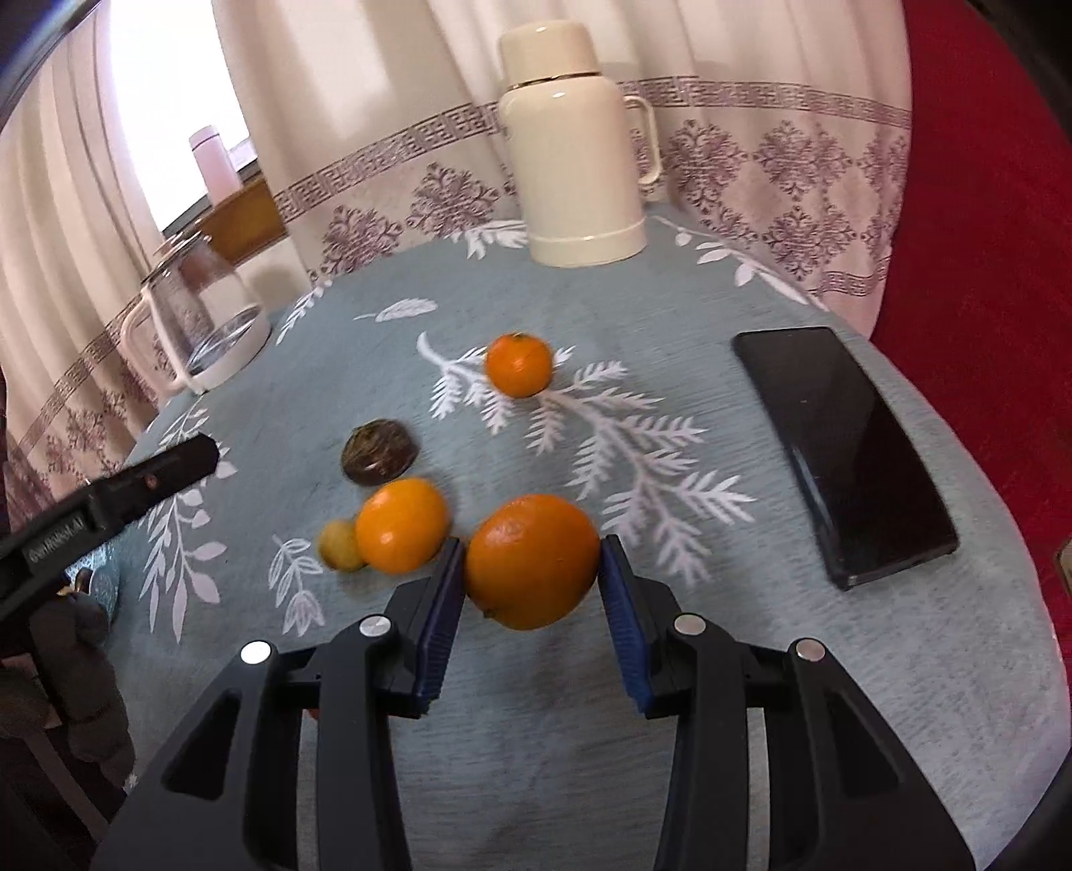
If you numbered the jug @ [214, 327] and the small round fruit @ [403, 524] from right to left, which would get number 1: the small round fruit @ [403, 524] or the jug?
the small round fruit
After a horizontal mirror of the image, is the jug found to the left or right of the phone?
right
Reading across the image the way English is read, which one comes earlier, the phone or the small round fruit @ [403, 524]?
the small round fruit
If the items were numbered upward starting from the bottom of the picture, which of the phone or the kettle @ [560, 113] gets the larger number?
the kettle
